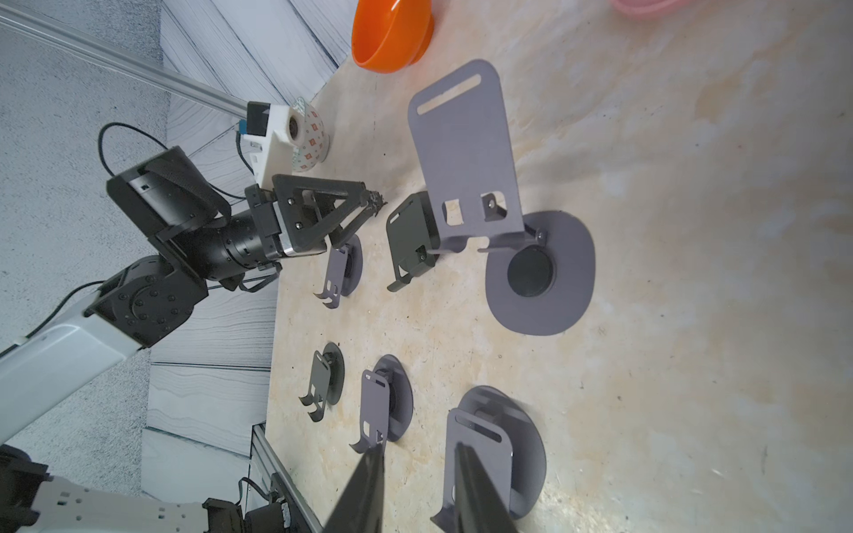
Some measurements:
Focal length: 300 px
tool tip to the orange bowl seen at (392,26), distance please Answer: about 33.8 centimeters
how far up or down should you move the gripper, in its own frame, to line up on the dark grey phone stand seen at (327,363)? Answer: down: 19.6 centimeters
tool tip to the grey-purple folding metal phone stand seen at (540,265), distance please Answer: about 15.3 centimeters
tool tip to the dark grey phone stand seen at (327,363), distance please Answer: about 35.8 centimeters
